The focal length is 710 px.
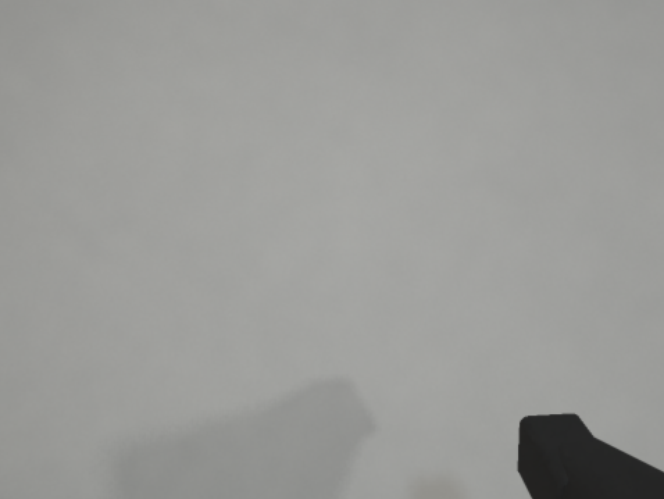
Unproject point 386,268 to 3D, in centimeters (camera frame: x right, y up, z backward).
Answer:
(1.3, -0.4, -16.2)

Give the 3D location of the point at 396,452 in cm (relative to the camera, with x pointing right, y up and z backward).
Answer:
(1.3, -4.2, -14.7)

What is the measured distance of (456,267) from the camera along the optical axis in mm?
166

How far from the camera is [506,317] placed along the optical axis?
0.535 feet

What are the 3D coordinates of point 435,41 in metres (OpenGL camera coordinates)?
(0.028, 0.056, -0.191)

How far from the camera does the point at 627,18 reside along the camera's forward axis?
20.6 cm

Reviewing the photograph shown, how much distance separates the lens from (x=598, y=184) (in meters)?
0.18

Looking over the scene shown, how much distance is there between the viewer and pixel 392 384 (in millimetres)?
152

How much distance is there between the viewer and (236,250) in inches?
6.20

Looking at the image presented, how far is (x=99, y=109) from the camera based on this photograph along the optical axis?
16.5cm

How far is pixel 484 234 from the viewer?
170 mm

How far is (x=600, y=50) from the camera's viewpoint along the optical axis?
0.20 metres

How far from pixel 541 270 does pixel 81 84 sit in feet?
0.39
